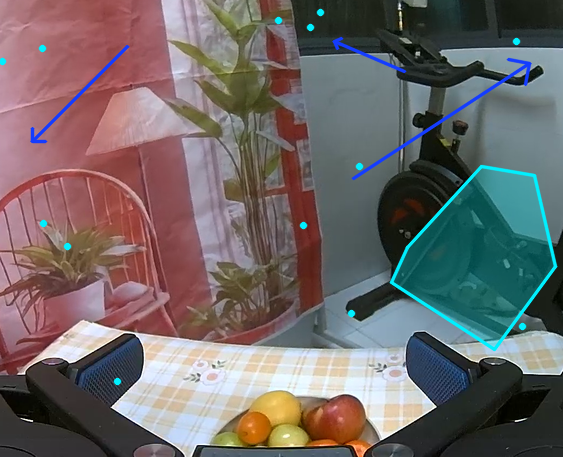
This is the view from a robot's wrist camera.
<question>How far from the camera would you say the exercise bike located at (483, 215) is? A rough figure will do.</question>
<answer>1166 mm</answer>
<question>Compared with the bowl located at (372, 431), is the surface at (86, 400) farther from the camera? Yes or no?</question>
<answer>no</answer>
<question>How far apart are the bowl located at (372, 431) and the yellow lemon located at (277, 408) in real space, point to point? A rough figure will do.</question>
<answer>110 mm</answer>
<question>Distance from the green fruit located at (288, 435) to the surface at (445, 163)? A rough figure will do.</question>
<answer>1115 mm</answer>
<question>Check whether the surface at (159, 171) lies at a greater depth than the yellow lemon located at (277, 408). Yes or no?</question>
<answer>yes</answer>
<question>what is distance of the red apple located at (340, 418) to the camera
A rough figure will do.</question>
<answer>389 mm</answer>
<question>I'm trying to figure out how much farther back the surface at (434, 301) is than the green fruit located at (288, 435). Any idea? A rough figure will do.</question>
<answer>1109 mm</answer>
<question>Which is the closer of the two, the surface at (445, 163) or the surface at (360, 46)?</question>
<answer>the surface at (445, 163)</answer>
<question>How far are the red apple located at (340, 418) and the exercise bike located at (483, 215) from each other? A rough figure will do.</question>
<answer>998 mm</answer>
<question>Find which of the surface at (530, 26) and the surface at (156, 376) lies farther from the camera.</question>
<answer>the surface at (530, 26)</answer>
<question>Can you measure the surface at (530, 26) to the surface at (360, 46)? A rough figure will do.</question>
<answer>728 mm</answer>
